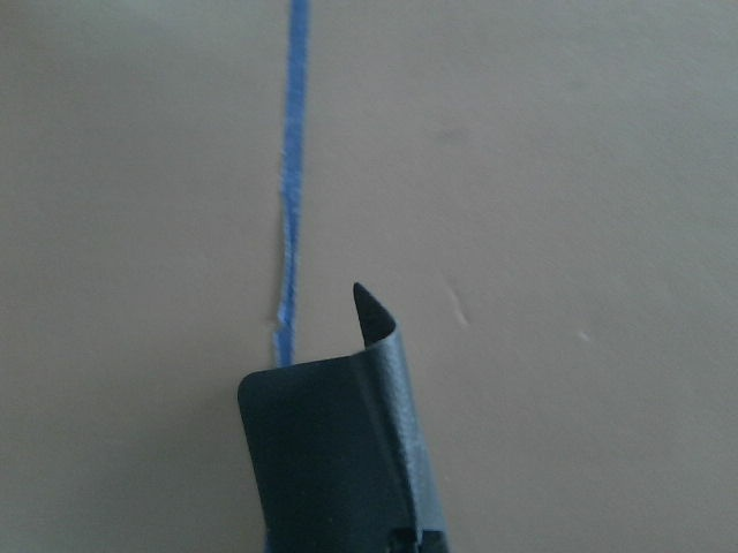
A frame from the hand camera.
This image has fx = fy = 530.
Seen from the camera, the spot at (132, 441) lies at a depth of 26.6 cm.
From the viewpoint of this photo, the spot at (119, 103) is 26.4 cm away.
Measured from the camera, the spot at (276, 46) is 23.6 cm away.
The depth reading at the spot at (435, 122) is 21.4 cm.
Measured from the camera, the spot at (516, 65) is 20.3 cm away.
